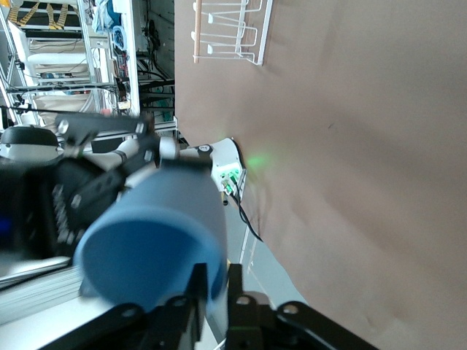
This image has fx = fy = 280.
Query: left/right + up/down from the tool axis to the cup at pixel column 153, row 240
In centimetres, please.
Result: Left: 4.5 cm / up: 1.2 cm.
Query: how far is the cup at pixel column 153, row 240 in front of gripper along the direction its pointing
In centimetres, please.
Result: 3.3 cm.
